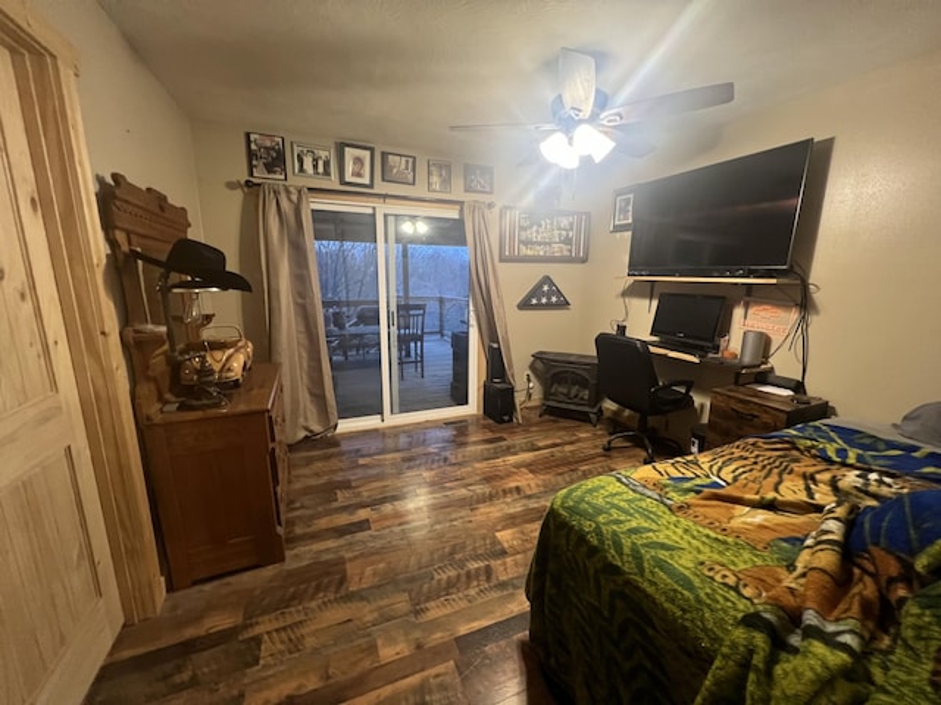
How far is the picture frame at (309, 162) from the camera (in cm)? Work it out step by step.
Endpoints: (291, 160), (332, 160)
Physical span ≈ 32.8 cm
Span in the image = 332 − 291 = 41 px
Focal length ≈ 380 px
Distance from the camera = focal length × physical span / span in the image = 380 × 32.8 / 41 = 304.0 cm
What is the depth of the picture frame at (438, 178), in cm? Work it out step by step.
Endpoints: (439, 159), (439, 193)
Physical span ≈ 30.1 cm
Span in the image = 193 − 159 = 34 px
Distance from the camera = focal length × physical span / span in the image = 380 × 30.1 / 34 = 336.4 cm
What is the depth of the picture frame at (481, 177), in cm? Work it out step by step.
Endpoints: (463, 179), (494, 179)
Physical span ≈ 28.8 cm
Span in the image = 494 − 463 = 31 px
Distance from the camera = focal length × physical span / span in the image = 380 × 28.8 / 31 = 353.0 cm
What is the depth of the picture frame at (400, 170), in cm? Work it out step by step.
Endpoints: (380, 168), (416, 168)
Physical span ≈ 30.5 cm
Span in the image = 416 − 380 = 36 px
Distance from the camera = focal length × physical span / span in the image = 380 × 30.5 / 36 = 321.9 cm
